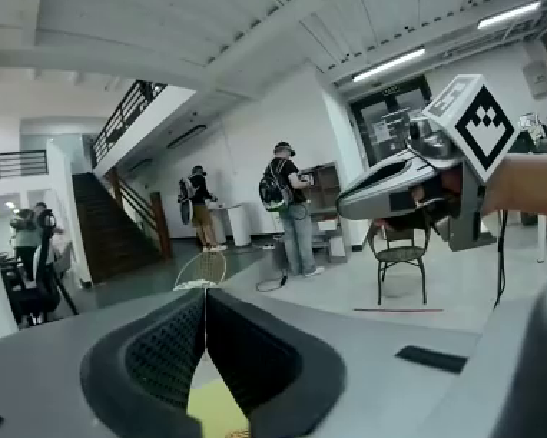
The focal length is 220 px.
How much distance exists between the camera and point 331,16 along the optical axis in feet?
6.426

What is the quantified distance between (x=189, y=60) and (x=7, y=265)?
2909mm

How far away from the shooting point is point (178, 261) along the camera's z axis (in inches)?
132.33

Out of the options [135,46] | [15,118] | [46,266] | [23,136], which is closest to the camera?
[46,266]

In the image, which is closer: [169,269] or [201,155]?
[169,269]

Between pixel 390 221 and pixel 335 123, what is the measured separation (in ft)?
10.839

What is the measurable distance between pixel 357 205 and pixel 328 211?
3.039 meters

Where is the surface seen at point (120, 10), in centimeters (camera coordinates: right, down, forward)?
(-108.9, -166.8, 93.3)

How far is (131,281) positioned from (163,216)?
1376 mm

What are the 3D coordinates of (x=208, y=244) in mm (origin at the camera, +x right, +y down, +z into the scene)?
(-1198, 497, 3984)

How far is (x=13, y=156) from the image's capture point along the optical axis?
294.9cm

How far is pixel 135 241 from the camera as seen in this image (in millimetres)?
3679

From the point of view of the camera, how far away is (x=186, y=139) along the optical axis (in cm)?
379.6

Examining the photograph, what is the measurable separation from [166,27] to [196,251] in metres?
3.574

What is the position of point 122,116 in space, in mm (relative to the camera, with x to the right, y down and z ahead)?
(-3442, -2388, 3836)

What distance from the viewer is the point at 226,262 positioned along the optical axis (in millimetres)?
3058

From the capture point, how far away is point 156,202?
3472mm

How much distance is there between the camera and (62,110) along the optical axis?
12.780ft

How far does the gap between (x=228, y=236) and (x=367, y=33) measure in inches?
165.51

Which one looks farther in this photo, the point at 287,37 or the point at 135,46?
the point at 287,37

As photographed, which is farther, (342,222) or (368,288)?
(342,222)

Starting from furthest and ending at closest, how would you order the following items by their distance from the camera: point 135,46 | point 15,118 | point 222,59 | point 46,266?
point 15,118 → point 222,59 → point 135,46 → point 46,266

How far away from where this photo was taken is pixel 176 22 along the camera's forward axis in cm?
134.2
